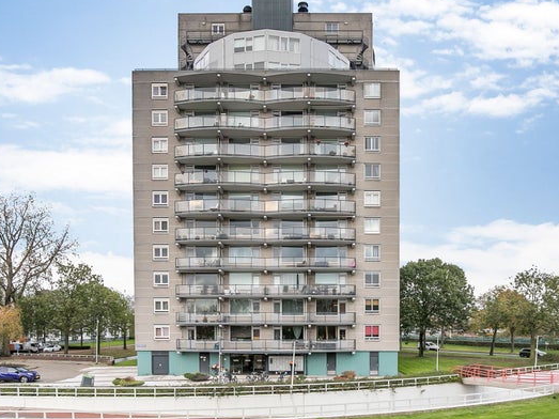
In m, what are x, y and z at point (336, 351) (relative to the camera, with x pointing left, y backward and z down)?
(-5.12, -59.45, 12.78)

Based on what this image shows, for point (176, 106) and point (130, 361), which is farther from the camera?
point (130, 361)

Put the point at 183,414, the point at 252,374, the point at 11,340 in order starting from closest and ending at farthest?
the point at 183,414, the point at 252,374, the point at 11,340

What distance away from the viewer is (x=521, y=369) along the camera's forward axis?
175 feet

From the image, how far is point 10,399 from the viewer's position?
44845 millimetres

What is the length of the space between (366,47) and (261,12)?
39.3 feet

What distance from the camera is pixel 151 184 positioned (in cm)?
6257

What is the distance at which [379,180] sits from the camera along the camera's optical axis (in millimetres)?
62250

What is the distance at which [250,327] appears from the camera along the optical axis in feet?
200

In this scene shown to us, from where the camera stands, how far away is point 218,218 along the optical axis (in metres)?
62.0

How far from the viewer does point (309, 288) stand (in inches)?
2385

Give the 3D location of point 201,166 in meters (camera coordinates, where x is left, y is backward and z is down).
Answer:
(7.49, -63.21, -4.17)

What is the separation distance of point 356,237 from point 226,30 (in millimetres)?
27608

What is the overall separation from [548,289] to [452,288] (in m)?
11.4

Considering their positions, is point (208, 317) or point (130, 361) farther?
point (130, 361)

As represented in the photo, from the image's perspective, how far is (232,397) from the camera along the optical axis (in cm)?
4308

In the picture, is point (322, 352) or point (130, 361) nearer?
point (322, 352)

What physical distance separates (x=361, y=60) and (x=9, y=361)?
51604mm

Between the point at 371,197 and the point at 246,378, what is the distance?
2028 cm

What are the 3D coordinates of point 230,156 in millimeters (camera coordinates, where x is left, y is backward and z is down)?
(4589, -61431, -4951)

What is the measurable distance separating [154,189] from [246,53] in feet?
53.7

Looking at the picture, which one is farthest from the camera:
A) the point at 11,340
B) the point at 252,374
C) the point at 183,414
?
the point at 11,340

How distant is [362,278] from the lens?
61.5m
